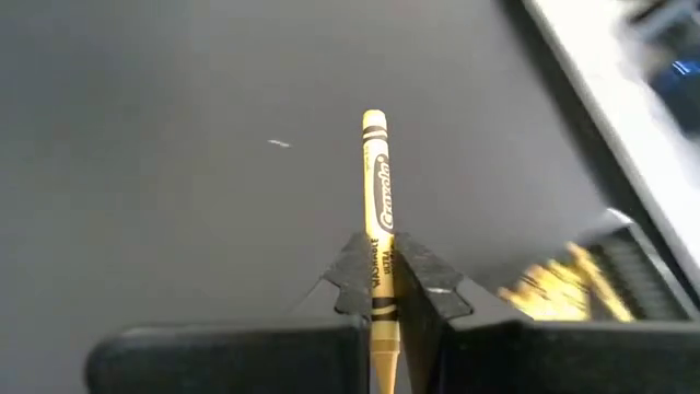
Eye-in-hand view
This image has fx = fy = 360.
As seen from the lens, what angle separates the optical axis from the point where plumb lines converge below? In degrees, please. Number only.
30

